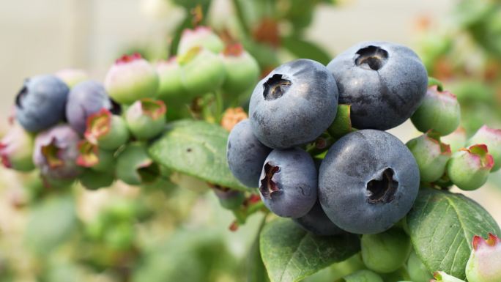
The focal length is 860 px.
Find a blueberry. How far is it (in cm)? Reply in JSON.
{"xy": [368, 182], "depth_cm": 13.1}
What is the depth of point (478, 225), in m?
0.135
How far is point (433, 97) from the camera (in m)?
0.146
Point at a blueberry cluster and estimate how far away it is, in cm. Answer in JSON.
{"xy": [116, 112], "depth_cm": 16.7}
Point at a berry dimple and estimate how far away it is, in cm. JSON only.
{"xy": [269, 181], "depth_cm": 13.6}
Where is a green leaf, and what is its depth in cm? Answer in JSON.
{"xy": [195, 151], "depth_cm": 16.0}
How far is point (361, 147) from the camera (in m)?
0.131
